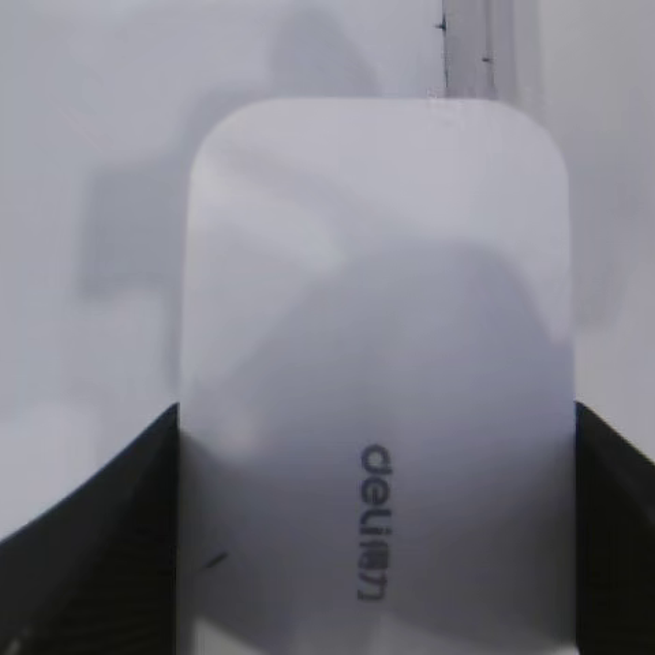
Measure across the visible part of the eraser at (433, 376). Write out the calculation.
True span: about 6.1 cm
Edges: (180, 376), (572, 376)
Span in pixels = 572 - 180 = 392 px
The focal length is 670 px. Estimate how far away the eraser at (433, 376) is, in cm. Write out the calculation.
Distance = focal length * true span / span in pixels = 670 * 6.1 / 392 = 10.4 cm
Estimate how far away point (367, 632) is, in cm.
9.9
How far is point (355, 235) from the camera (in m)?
0.103
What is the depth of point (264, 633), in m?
0.100
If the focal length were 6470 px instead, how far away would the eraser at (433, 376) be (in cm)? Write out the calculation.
Distance = focal length * true span / span in pixels = 6470 * 6.1 / 392 = 100.7 cm
